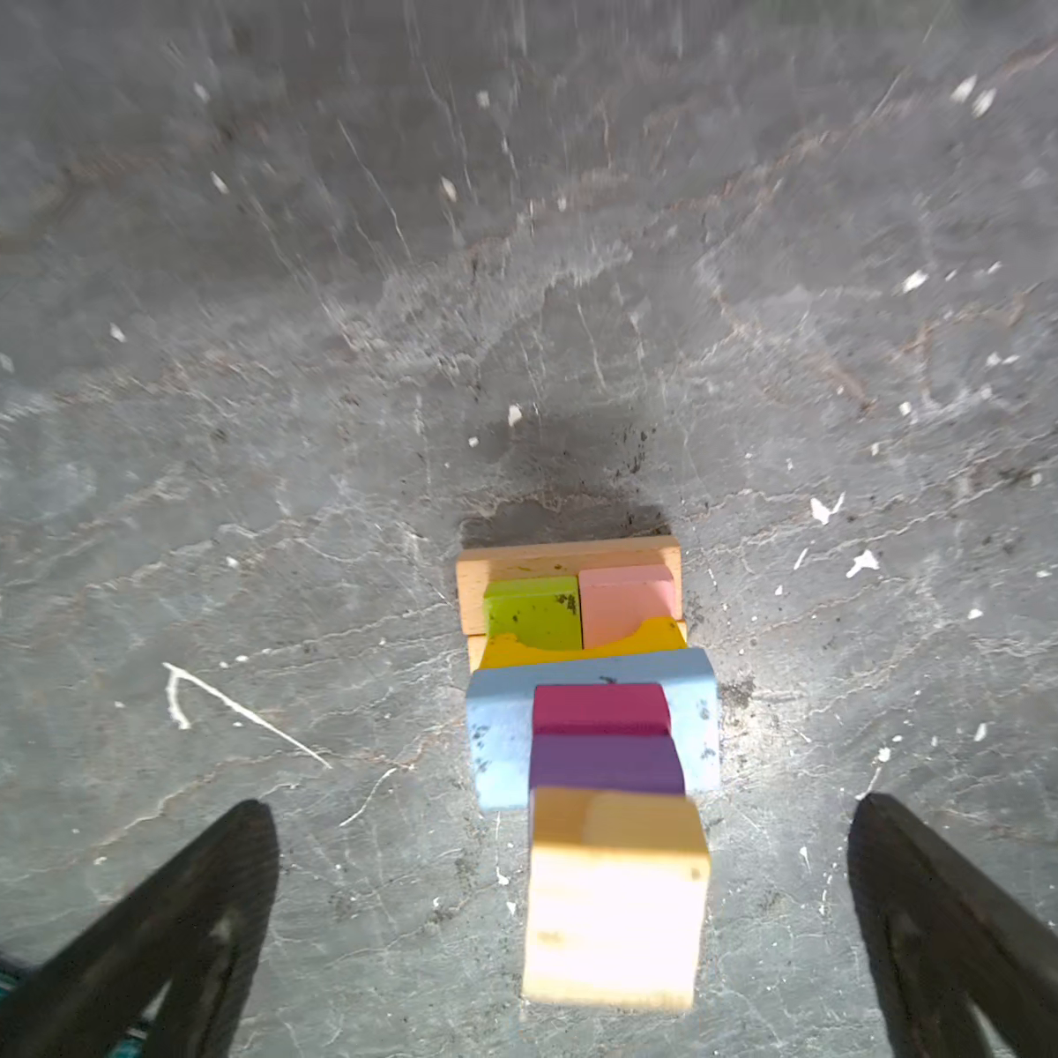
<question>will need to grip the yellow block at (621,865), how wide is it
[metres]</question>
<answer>The breadth of the yellow block at (621,865) is about 0.030 m.</answer>
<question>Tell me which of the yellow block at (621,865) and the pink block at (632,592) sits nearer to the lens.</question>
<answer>Looking at the yellow block at (621,865) and the pink block at (632,592), the camera sits closer to the yellow block.</answer>
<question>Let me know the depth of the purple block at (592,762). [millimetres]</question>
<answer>The camera is separated from the purple block at (592,762) by 117 mm.</answer>
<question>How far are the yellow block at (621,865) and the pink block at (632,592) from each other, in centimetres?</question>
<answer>The distance of the yellow block at (621,865) from the pink block at (632,592) is about 9.0 cm.</answer>
